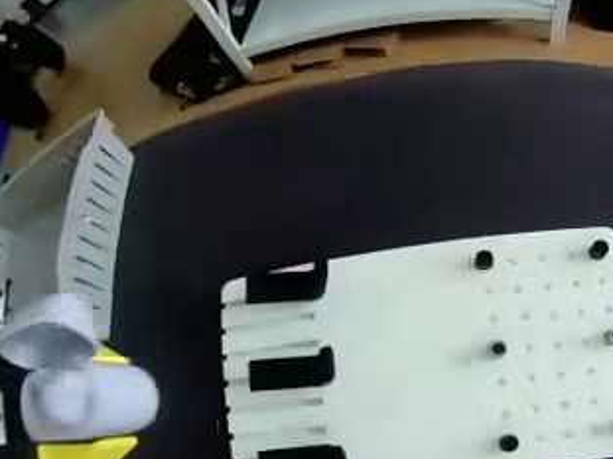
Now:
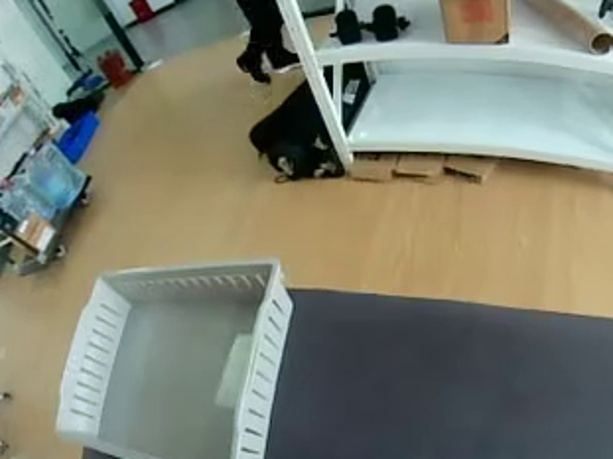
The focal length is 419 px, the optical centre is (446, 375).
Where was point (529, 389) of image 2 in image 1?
[377, 142]
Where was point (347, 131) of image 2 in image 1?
[240, 39]
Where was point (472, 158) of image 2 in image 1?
[371, 33]
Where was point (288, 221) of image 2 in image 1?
hidden
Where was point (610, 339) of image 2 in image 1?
[478, 78]
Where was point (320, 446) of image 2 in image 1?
[157, 278]
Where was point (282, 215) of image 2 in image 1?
hidden
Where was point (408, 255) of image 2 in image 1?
hidden
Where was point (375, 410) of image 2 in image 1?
[206, 219]
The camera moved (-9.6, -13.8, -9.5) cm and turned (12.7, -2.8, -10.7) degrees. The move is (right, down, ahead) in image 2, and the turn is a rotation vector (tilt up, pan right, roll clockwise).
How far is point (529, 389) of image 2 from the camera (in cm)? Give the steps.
Match in image 1: (377, 142)
Lens distortion: too large to triangulate
Estimated depth ≈ 42.7 cm
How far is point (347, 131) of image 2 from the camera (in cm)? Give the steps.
Match in image 1: (240, 39)
Lens distortion: too large to triangulate
Estimated depth ≈ 139.4 cm
